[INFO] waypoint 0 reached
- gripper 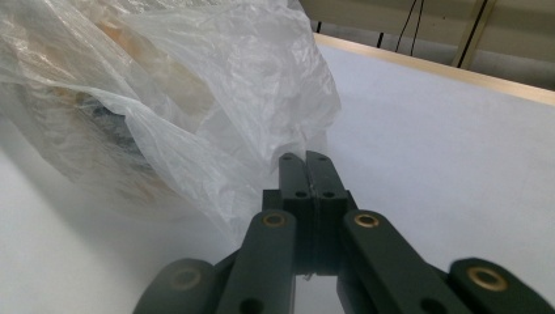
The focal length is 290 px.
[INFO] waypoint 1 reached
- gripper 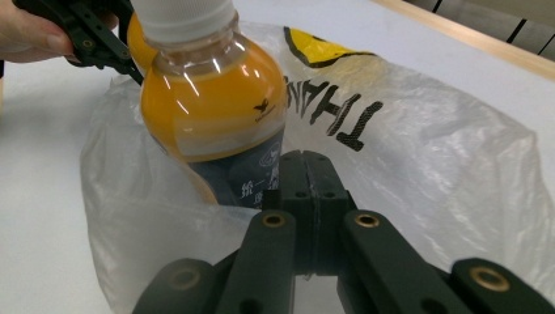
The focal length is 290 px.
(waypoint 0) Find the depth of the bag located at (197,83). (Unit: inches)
6.3 inches
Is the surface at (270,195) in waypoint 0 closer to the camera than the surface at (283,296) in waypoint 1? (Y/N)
N
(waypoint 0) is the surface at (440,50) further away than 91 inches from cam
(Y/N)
N
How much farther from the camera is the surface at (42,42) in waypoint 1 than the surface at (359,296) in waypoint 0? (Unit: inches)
4.9 inches
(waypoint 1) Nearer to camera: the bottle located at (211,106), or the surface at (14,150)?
the bottle located at (211,106)
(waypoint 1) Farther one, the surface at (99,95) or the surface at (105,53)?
the surface at (99,95)
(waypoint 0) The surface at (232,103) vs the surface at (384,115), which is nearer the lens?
the surface at (232,103)
